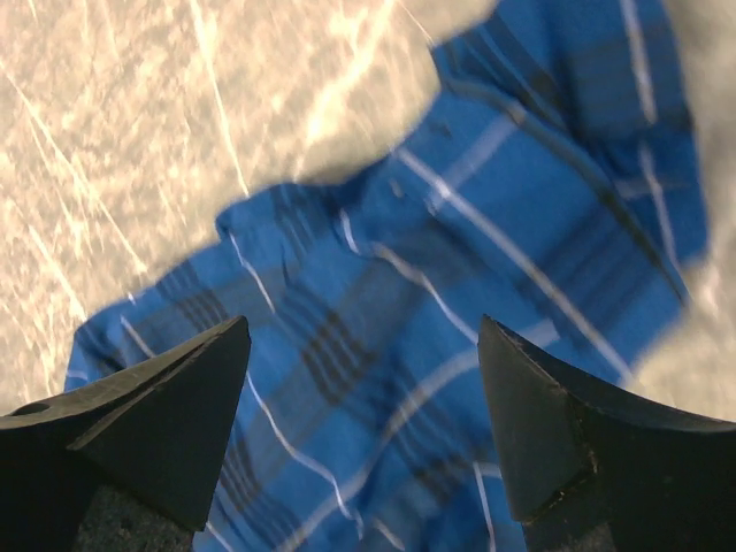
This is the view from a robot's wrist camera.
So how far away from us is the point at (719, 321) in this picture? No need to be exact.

About 19 centimetres

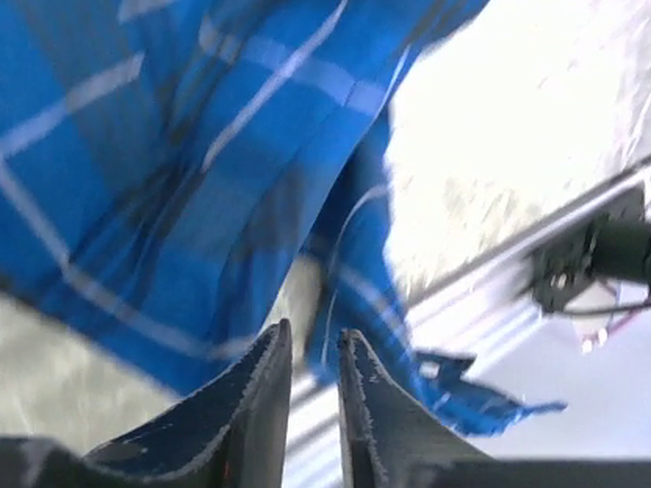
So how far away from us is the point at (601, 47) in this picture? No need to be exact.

About 58 centimetres

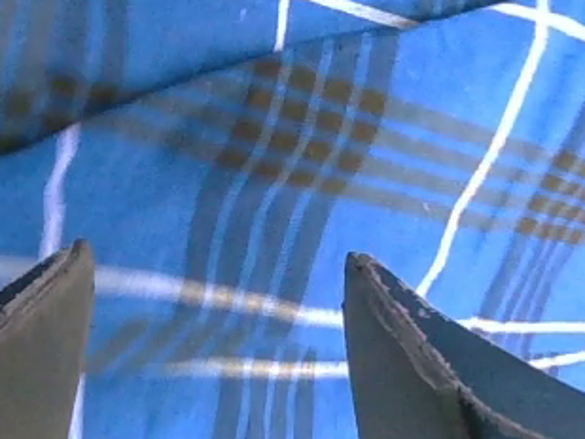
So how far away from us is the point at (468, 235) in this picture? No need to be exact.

About 25 centimetres

